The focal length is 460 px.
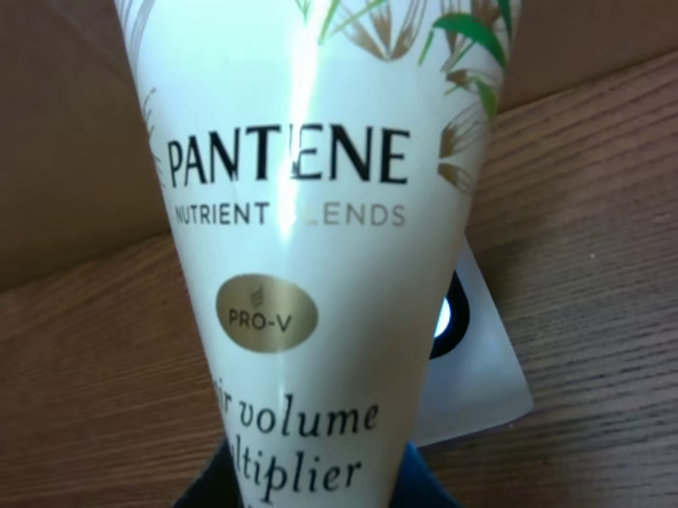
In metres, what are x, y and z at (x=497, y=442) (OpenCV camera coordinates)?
(0.068, 0.080, 0.199)

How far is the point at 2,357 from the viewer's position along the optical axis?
0.35 meters

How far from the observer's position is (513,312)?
216 millimetres

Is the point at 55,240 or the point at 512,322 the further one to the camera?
the point at 55,240

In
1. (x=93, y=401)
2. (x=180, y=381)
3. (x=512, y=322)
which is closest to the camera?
(x=512, y=322)

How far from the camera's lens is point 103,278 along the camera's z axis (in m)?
0.34

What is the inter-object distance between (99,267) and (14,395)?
11.3cm

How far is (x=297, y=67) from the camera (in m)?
0.05

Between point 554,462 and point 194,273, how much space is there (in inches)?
7.30

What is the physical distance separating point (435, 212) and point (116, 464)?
0.29m

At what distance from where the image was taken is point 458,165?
60 mm

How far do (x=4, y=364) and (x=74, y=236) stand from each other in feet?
0.41

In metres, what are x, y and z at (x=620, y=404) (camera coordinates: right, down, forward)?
(0.112, 0.060, 0.188)

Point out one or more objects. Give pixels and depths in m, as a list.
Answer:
- Pantene tube (293,212): 0.054 m

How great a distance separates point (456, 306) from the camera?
6.23 inches

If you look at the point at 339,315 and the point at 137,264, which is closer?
the point at 339,315

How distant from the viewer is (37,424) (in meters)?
0.31

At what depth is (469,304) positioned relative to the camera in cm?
16.0
